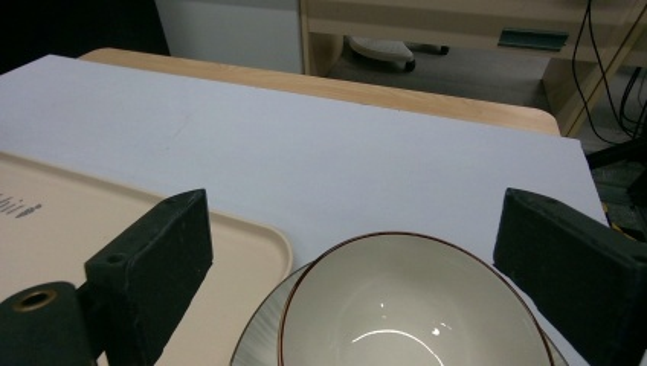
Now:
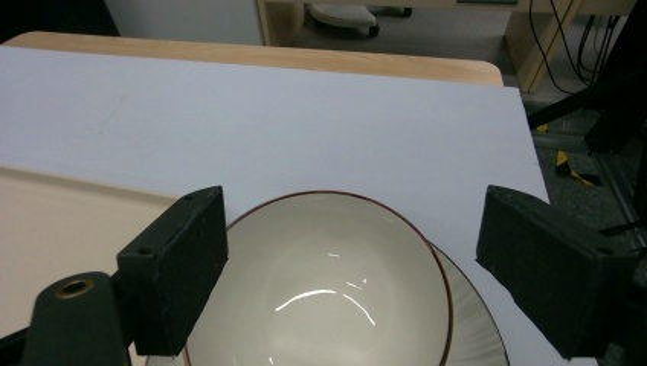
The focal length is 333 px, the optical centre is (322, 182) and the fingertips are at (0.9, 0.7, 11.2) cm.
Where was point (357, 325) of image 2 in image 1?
out of view
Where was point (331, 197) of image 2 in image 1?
[405, 238]
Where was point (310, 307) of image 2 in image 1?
[380, 345]
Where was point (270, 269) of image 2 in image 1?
[345, 304]
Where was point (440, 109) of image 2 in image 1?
[498, 154]
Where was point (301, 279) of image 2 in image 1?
[371, 316]
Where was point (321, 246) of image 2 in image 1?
[394, 285]
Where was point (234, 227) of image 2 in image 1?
[313, 267]
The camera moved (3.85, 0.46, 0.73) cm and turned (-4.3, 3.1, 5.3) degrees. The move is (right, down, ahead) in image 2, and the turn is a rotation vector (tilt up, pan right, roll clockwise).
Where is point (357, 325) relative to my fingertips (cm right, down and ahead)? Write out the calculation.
In image 1: out of view, so can't triangulate
Depth ~ 19.1 cm
Right of the camera = (x - centre x) * depth / focal length = (357 - 322) * 19.1 / 333 = 2.0 cm
Down from the camera = (y - centre y) * depth / focal length = (325 - 182) * 19.1 / 333 = 8.2 cm
Offset = (right, down, depth) - fingertips = (2.0, 8.2, 19.1) - (0.9, 0.7, 11.2) = (1.1, 7.5, 7.9) cm
Is that point where the fingertips would close? no
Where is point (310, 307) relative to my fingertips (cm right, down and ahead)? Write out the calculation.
In image 1: (380, 345)
Lens distortion: small
With the camera's turn undone = (380, 345) rotated by (4.3, -3.1, -5.3) degrees = (373, 309)
Shift in x = 373 - 310 = 63 px
Pixels from centre = 373 - 322 = 51 px
Depth = (focal length * move right - pixels from centre * move ahead) / shift = (333 * 3.85 - 51 * 0.73) / 63 = (1282.05 - 37.23) / 63 = 1244.82 / 63 = 19.8 cm
Right of the camera = (x - centre x) * depth / focal length = (310 - 322) * 19.8 / 333 = -0.7 cm
Down from the camera = (y - centre y) * depth / focal length = (307 - 182) * 19.8 / 333 = 7.4 cm
Offset = (right, down, depth) - fingertips = (-0.7, 7.4, 19.8) - (0.9, 0.7, 11.2) = (-1.6, 6.7, 8.6) cm
Is that point where the fingertips would close? no
